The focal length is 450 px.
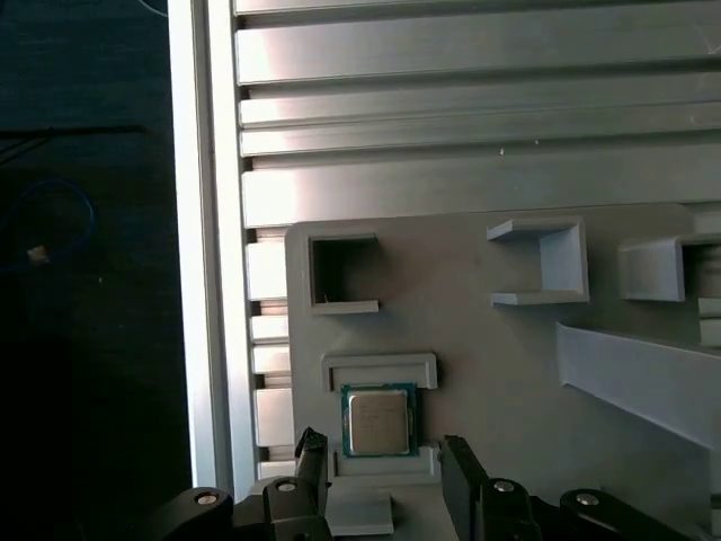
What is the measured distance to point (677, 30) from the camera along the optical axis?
24.2 centimetres

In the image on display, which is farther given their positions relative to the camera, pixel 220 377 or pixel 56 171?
pixel 56 171

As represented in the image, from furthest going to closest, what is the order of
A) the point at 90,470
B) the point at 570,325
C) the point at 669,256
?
1. the point at 90,470
2. the point at 570,325
3. the point at 669,256

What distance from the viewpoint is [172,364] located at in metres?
1.094

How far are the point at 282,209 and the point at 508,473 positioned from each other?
186 mm

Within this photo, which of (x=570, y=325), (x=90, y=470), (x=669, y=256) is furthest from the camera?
(x=90, y=470)

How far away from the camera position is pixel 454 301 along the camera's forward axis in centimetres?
23.5

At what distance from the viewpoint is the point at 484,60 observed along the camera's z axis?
24.4cm

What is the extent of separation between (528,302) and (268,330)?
0.134 meters

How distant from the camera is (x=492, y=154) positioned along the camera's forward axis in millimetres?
243

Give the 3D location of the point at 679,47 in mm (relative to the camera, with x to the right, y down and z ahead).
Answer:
(175, -125, 242)

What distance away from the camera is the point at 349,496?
23.3cm

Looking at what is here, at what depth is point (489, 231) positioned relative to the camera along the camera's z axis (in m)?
0.233

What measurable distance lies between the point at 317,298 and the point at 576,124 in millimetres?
171

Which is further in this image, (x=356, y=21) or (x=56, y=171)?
(x=56, y=171)

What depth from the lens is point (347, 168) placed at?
24.4cm

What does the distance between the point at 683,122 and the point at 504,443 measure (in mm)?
200

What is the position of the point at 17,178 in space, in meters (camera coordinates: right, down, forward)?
(-0.870, -0.246, 1.116)

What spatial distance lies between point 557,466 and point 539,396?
38 mm

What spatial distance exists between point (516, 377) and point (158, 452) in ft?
3.623

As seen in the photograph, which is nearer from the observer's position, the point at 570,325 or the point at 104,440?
the point at 570,325

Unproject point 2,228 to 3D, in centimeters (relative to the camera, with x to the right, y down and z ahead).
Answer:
(-90.4, -12.0, 111.1)

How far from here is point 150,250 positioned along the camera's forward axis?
1.103 meters
